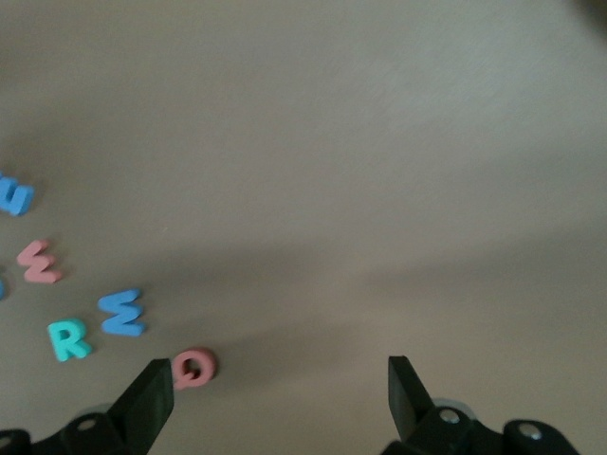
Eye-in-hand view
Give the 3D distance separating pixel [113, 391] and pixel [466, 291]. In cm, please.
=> About 30.7 cm.
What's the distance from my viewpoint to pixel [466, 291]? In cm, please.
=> About 28.5 cm.
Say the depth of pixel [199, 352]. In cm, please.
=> About 29.7 cm.
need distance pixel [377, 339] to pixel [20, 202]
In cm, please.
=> About 30.1 cm.
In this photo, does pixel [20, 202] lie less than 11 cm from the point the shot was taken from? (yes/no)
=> No.
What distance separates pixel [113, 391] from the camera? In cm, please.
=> About 31.4 cm.
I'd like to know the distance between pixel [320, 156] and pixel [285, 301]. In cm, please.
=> About 11.7 cm.
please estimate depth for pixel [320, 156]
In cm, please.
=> About 27.5 cm.
